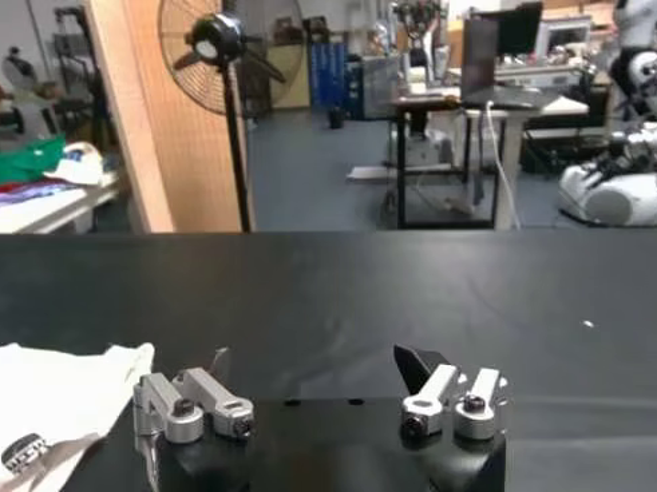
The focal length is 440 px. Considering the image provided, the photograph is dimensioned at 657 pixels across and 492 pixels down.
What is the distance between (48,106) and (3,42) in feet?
6.68

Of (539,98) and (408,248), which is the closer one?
(408,248)

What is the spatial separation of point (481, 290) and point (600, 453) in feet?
0.68

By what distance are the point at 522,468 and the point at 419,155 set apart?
139.72 inches

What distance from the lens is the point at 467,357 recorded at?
0.39 meters

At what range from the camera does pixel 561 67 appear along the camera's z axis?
3073mm

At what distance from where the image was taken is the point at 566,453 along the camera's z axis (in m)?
0.30

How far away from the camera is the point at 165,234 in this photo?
68.5 cm

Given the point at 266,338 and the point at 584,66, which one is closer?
the point at 266,338

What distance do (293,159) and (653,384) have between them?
13.609 ft

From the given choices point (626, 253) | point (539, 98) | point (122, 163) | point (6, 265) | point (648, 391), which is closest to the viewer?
point (648, 391)

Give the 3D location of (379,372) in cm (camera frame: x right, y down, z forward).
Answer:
(4.3, 10.7, 37.8)

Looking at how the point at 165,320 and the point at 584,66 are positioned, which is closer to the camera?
the point at 165,320

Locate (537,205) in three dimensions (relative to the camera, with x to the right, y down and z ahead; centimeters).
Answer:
(128.9, -25.2, 284.4)

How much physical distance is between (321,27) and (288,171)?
11.649 feet

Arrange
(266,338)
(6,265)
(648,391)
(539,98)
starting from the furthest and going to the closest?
(539,98), (6,265), (266,338), (648,391)

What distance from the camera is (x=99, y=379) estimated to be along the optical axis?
0.38 m

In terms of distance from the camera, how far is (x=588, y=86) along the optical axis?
263.5cm

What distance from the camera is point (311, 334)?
0.43m

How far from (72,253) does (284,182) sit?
3.10 m

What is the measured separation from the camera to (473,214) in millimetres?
2733

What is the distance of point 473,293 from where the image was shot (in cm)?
47.9

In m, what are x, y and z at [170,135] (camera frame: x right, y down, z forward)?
(-0.705, -0.492, 1.919)
